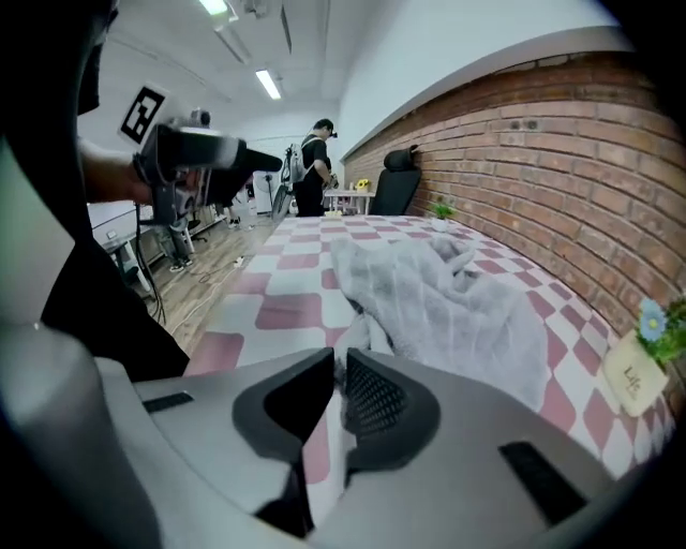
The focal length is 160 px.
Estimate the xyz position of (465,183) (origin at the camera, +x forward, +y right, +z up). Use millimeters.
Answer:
(598, 565, 404)

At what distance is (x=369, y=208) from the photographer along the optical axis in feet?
5.915

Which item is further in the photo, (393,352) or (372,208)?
(372,208)

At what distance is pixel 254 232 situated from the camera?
9.766 ft

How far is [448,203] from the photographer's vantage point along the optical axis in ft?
2.419

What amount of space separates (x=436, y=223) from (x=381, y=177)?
3.107 ft

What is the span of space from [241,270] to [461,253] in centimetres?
203.1

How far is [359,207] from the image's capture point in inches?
72.04

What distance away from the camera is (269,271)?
0.288 m

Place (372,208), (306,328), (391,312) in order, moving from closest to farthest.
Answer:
(391,312) < (306,328) < (372,208)

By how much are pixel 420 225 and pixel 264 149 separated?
15.810ft

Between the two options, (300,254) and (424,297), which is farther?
(300,254)

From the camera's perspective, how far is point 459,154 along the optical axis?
0.591 m

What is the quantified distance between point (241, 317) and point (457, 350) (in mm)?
253

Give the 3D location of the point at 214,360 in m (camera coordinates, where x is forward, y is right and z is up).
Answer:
(0.132, -0.139, -0.098)

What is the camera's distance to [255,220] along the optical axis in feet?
12.610

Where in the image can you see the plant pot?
(636, 377)

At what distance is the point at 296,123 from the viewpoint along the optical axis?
10.616 feet
